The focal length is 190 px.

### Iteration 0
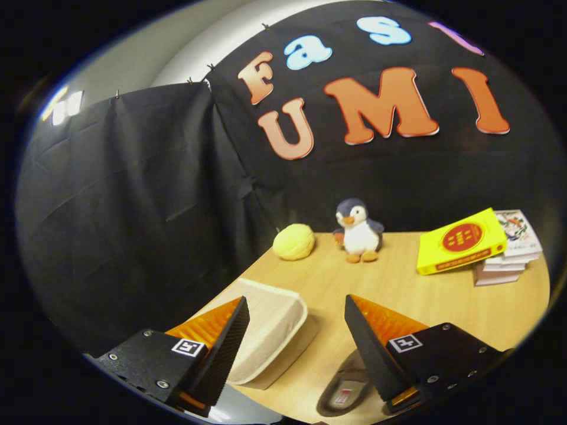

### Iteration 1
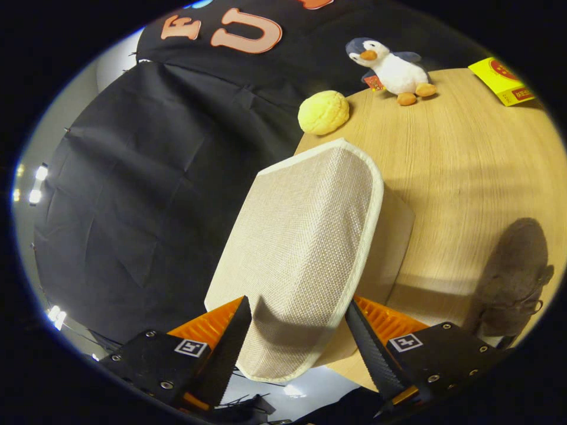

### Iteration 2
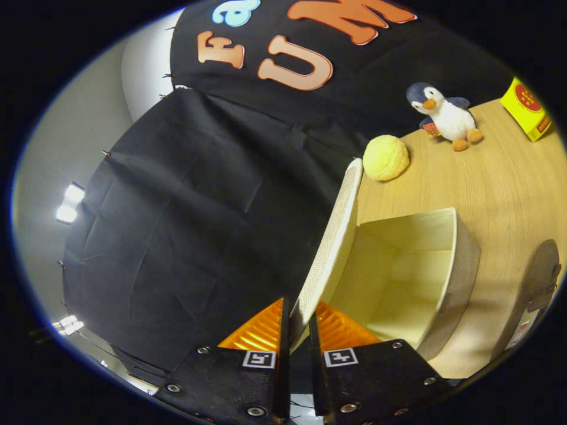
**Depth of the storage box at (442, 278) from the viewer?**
Approx. 262 mm

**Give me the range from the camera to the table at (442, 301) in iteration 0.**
Approx. 308 mm

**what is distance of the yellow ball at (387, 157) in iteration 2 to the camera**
Approx. 514 mm

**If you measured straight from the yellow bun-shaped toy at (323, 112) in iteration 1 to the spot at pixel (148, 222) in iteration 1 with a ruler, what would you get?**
Approx. 832 mm

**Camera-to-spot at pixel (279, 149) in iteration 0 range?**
Approx. 977 mm

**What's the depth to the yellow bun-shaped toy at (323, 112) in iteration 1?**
Approx. 468 mm

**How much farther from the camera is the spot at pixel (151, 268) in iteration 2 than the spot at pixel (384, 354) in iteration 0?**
641 mm

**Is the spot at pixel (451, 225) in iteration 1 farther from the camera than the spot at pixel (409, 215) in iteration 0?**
No

